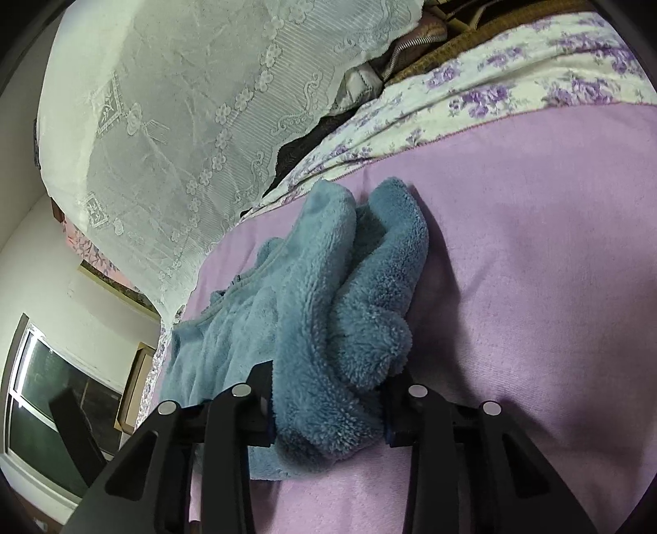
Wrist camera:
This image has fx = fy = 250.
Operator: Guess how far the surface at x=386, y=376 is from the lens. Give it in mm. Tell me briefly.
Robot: 83mm.
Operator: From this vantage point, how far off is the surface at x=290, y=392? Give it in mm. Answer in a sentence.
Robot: The depth is 77mm.
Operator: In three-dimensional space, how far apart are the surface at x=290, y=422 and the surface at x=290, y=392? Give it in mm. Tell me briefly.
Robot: Around 10mm.
